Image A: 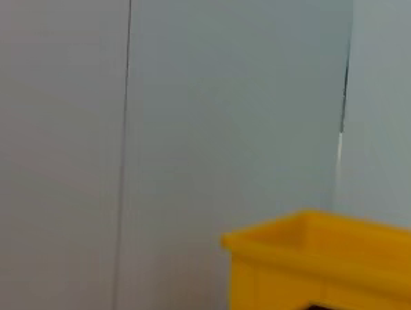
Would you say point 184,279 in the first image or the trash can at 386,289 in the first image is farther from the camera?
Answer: Point 184,279 in the first image
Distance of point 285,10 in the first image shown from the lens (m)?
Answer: Around 0.824 meters
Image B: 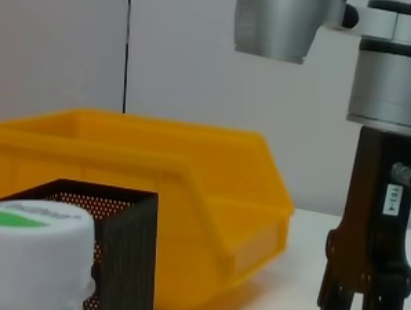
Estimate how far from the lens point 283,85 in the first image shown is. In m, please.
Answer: Around 0.841 meters
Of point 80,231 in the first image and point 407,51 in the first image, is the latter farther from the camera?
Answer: Yes
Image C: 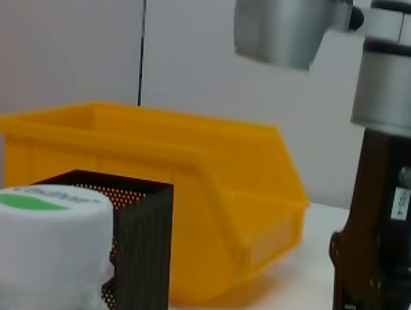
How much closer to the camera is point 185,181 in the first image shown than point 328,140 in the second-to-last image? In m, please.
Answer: 0.202 meters
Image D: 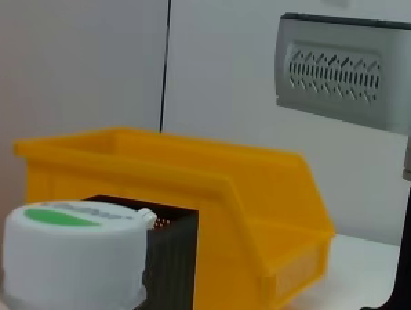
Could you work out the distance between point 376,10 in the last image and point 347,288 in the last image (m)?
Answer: Around 0.315 meters
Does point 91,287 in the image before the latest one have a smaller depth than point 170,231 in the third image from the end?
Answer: Yes
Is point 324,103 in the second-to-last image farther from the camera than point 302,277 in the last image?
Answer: Yes
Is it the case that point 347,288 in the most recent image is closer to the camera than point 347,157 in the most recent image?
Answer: Yes
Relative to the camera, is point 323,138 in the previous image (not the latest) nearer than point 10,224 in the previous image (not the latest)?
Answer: No
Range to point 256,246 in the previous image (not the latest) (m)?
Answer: Around 0.602 meters
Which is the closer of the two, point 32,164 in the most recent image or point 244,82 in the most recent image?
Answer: Point 32,164 in the most recent image
